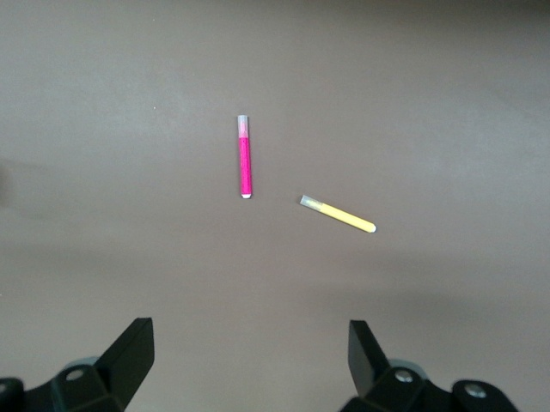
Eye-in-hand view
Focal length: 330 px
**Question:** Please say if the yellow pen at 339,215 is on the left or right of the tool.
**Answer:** With respect to the fingers, the yellow pen at 339,215 is located on the right.

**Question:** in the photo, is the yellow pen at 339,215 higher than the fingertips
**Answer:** Yes.

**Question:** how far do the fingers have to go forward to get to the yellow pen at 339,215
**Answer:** To be level with the yellow pen at 339,215, the gripper must still advance 39.3 cm.

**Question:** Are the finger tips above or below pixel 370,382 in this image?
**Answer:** The finger tips appear above pixel 370,382 in the image.

